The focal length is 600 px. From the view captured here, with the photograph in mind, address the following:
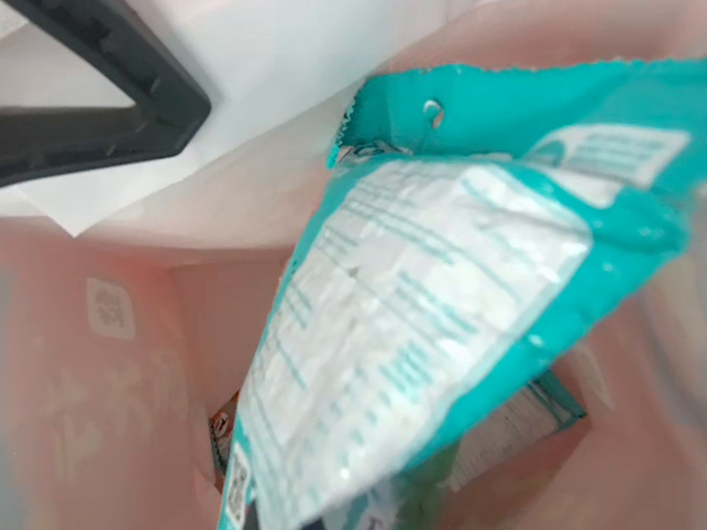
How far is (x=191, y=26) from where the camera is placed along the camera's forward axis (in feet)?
0.348

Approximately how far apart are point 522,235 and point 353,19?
0.064 metres

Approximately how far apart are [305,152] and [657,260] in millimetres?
98

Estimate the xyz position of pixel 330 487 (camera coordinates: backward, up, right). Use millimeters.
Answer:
(-79, -26, -4)

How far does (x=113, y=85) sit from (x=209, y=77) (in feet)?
0.061

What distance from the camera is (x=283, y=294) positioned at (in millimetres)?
94

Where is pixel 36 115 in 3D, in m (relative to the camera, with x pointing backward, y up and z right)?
(-0.104, 0.026, -0.059)

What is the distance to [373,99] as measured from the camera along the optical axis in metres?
0.127

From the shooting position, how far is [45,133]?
10.3 cm

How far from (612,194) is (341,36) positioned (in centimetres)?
6.7

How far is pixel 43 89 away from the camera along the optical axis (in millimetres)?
105

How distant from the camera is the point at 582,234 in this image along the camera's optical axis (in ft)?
0.231

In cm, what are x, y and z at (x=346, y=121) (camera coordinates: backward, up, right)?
(-14.1, 3.2, -0.3)

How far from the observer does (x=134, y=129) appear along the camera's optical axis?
111 mm

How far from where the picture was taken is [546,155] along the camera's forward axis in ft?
0.259

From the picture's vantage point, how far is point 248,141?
0.451 feet
